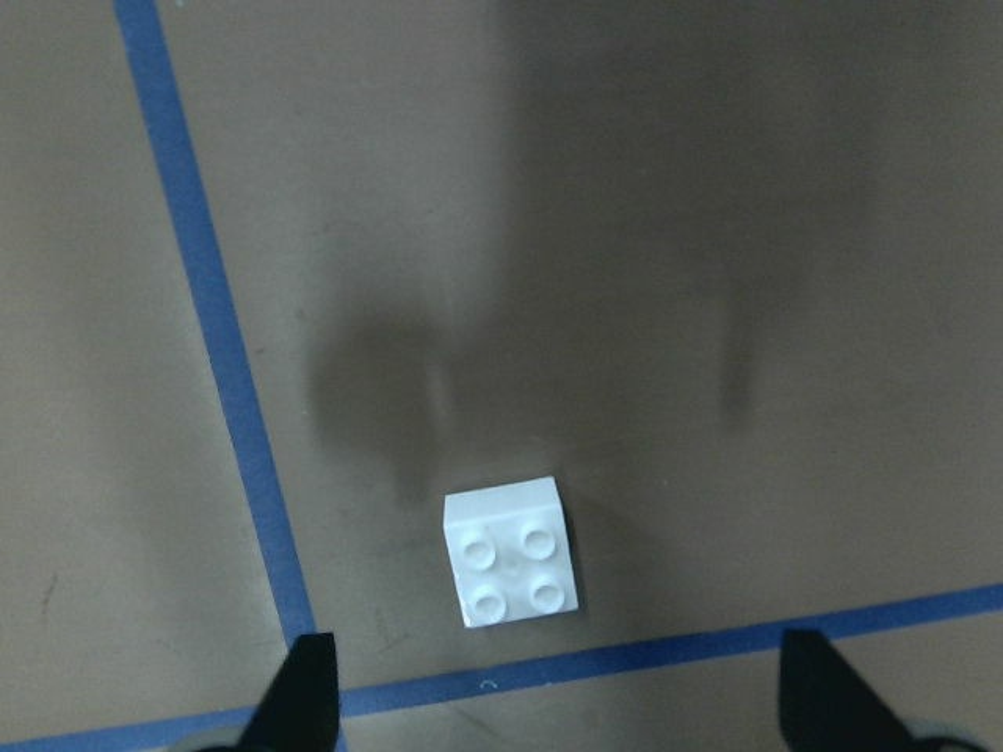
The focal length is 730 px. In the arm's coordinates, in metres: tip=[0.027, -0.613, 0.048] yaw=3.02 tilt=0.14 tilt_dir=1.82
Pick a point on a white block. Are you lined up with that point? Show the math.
White block: pixel (506, 533)
Spot straight below the gripper: (546, 562)
Gap right in the picture ≈ -0.011 m
Gap up in the picture ≈ 0.008 m
Picture right, in the arm's axes = (cos(yaw), sin(yaw)) = (cos(3.02), sin(3.02)) = (-0.993, 0.121)
Picture up, in the arm's axes = (-sin(yaw), cos(yaw)) = (-0.121, -0.993)
Move = gap right × picture right + gap up × picture up = -0.011 × (-0.993, 0.121) + 0.008 × (-0.121, -0.993) = (0.010, -0.009) m
Target = tip + move = (0.027, -0.613) + (0.010, -0.009) = (0.037, -0.622) m
Distance to move = √(0.010² + (-0.009)²) = 0.013 m
Lined up (within 0.02 m)? 0.013 < 0.02, so yes
